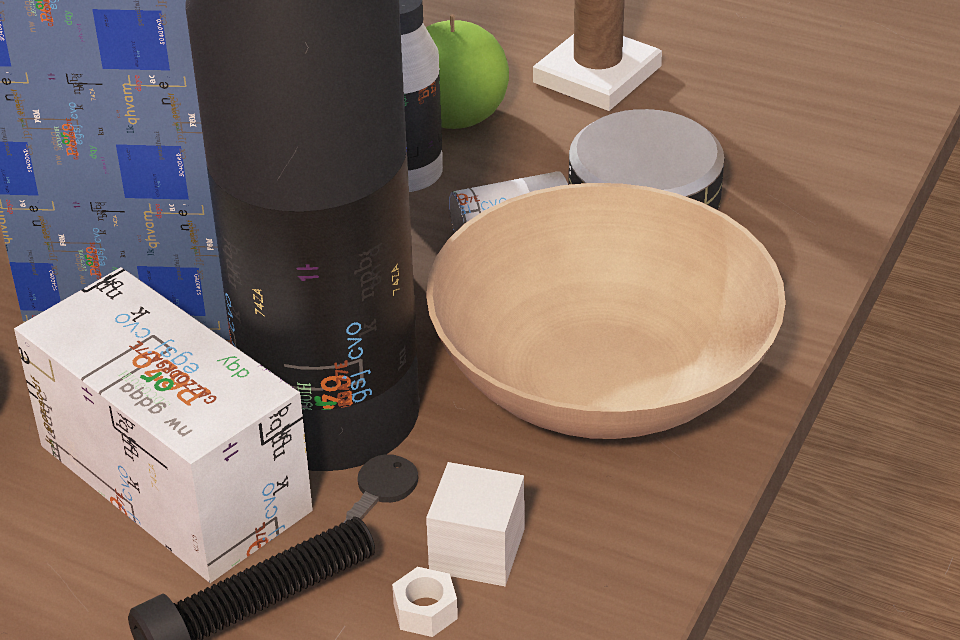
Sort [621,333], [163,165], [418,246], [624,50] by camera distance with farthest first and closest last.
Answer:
1. [624,50]
2. [418,246]
3. [621,333]
4. [163,165]

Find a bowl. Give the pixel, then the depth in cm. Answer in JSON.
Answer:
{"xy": [605, 307], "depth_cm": 97.4}

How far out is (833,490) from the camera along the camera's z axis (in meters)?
2.108

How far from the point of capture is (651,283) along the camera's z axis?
97.2 centimetres

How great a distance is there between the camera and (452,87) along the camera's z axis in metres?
1.069

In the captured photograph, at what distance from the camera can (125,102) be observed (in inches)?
34.44

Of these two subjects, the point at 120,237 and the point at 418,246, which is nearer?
the point at 120,237

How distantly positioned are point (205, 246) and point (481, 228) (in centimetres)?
13.9

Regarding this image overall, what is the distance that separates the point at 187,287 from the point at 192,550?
0.162 m

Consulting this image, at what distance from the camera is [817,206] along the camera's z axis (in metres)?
1.046

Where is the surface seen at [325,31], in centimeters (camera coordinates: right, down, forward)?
(-6.1, -11.4, 74.5)

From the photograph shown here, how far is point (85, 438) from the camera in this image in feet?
2.834

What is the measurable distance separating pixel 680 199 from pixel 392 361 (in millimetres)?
187

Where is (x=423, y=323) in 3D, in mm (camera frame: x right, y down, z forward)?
(-29, 2, 976)

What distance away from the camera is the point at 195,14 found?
761 millimetres

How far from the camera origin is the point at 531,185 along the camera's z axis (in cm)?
101.0

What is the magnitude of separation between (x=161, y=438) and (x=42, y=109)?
182mm

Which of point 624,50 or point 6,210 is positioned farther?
point 624,50

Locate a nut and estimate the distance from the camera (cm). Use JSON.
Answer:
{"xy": [425, 588], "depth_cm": 83.0}
